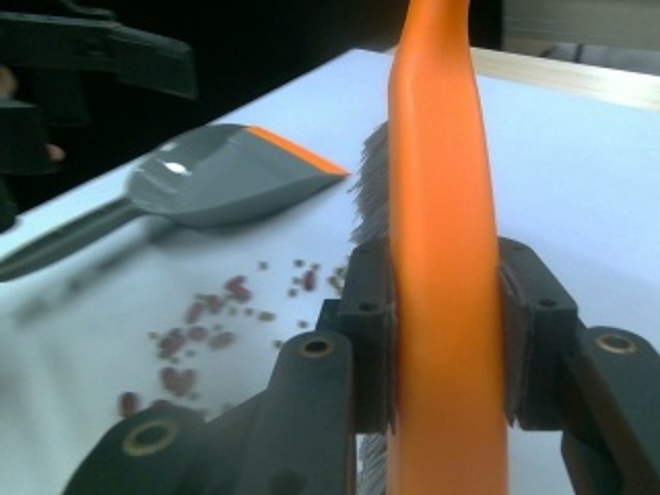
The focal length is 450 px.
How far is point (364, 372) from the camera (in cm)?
7.6
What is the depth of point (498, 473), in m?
0.080
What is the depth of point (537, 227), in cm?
28.3
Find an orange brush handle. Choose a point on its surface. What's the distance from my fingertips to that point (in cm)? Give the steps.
Where the fingertips would meet: at (432, 272), depth ≈ 11.2 cm
Orange brush handle: at (448, 442), depth ≈ 7.9 cm
Ahead = object depth - fingertip depth = 7.9 - 11.2 = -3.3 cm
Right of the fingertips ≈ 0.0 cm
Down from the fingertips ≈ 2.8 cm
Straight-line distance = √(ahead² + right² + down²) = √((-3.3)² + 0.0² + 2.8²) = 4.3 cm
